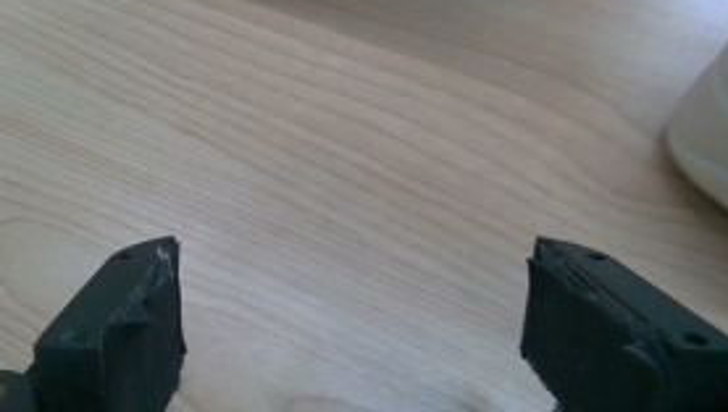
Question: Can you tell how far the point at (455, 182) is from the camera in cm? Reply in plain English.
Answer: About 16.4 centimetres from the camera.

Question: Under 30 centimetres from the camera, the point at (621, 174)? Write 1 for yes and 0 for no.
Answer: 1

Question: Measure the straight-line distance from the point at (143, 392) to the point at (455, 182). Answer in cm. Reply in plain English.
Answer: About 11.0 centimetres.

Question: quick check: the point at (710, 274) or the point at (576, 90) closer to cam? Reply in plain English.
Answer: The point at (710, 274) is closer.

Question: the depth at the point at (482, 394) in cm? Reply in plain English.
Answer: The camera is 12.7 centimetres from the point at (482, 394).

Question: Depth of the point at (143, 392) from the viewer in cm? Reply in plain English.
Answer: Close to 7.5 centimetres.

